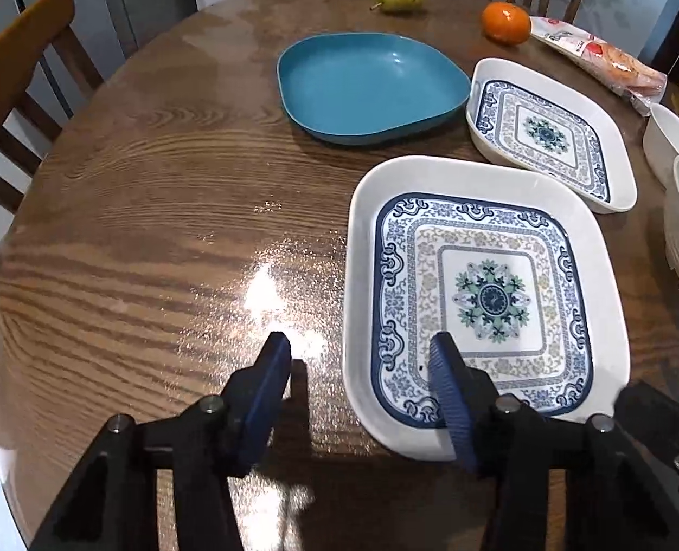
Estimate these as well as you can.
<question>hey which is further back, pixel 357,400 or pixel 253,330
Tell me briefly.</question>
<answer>Pixel 253,330 is further away.</answer>
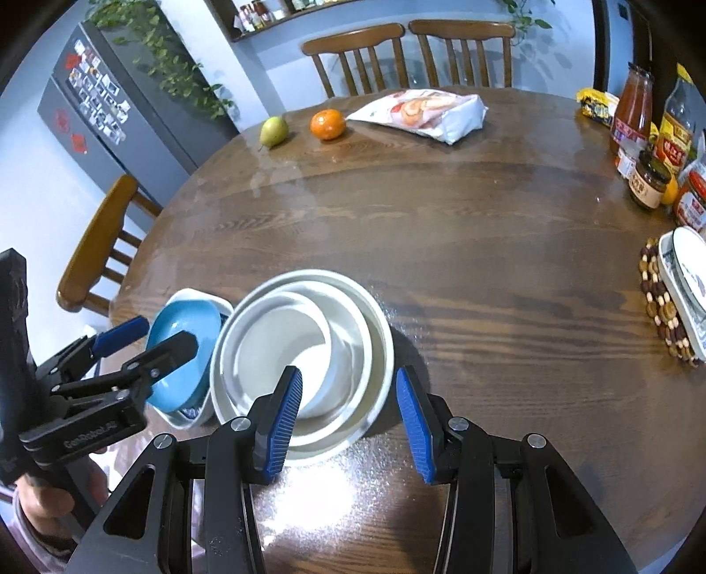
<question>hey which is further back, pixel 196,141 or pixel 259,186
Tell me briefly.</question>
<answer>Pixel 196,141 is further away.</answer>
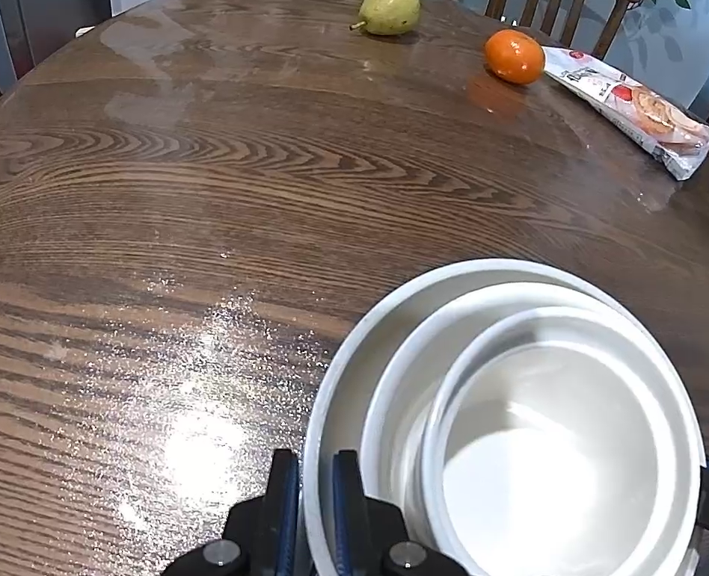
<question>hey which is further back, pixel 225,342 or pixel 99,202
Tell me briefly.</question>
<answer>Pixel 99,202 is further away.</answer>
